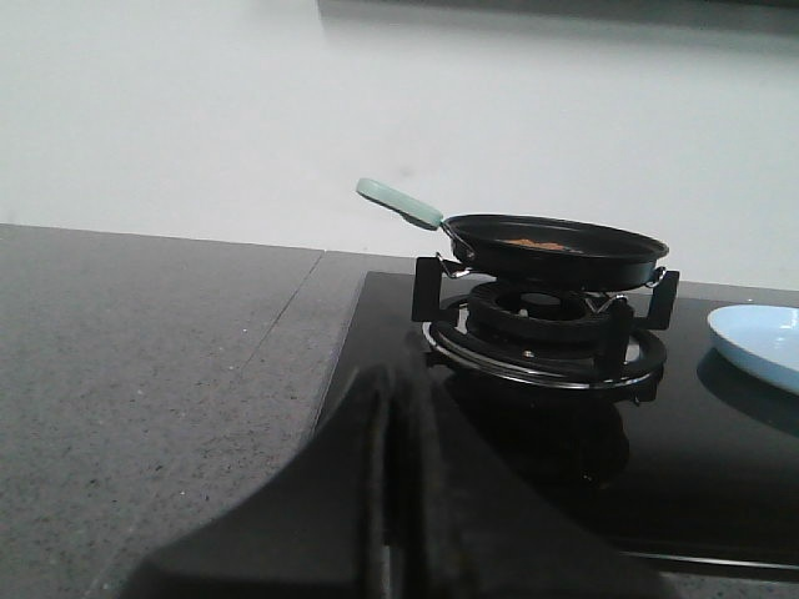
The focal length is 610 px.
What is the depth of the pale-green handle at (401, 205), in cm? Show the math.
Physical size ≈ 6.3 cm
Endpoints: (357, 183), (441, 225)
Size in the image = √((441 − 357)² + (225 − 183)²) = 94 px
Distance from the camera = focal length × physical size / size in the image = 610 × 6.3 / 94 = 40.9 cm
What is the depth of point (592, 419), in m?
0.36
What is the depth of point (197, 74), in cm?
69.3
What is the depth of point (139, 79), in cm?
69.6
